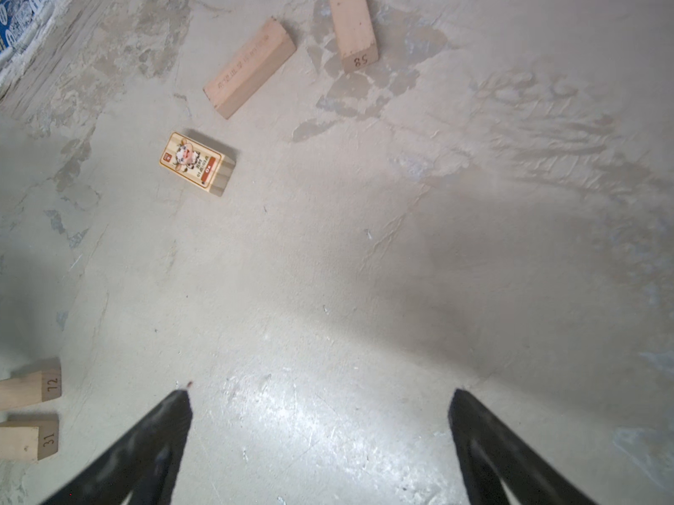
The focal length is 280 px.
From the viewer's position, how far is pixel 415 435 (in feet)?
0.54

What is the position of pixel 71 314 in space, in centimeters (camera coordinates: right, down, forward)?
(-24.5, 5.4, 24.9)

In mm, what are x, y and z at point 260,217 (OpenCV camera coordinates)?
(-57, -24, 207)

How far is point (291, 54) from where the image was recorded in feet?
0.71

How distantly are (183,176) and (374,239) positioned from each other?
0.503ft

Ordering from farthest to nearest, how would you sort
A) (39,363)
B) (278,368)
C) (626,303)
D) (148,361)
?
(39,363) → (148,361) → (278,368) → (626,303)

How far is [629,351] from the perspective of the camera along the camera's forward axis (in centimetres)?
14.5

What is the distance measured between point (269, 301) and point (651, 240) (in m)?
0.21

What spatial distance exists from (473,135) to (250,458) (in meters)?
0.24

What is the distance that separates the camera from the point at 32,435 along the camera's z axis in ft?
0.74

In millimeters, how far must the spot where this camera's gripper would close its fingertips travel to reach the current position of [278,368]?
102

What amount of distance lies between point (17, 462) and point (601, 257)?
1.550 ft

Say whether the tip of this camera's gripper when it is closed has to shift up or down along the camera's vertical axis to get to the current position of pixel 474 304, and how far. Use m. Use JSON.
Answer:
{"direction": "up", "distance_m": 0.022}

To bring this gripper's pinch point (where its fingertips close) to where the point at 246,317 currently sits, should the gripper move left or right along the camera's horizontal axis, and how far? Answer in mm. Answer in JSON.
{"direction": "left", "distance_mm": 58}

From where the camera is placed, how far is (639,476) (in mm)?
139

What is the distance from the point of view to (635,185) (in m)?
0.15

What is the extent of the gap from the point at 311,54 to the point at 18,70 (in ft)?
1.05

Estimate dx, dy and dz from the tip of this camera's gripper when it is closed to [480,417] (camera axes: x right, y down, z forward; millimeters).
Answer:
(47, -6, -12)

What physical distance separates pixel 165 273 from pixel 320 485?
0.18 m

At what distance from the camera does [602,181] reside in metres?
0.16

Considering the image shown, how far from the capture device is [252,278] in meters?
0.20

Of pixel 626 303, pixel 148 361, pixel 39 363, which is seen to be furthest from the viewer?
pixel 39 363

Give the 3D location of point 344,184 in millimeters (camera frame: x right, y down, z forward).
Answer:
(5, -43, 193)

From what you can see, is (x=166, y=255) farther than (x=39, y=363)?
No

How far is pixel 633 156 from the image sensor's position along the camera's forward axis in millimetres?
154

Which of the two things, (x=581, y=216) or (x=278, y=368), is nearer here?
(x=581, y=216)

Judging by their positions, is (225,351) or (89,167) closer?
(225,351)
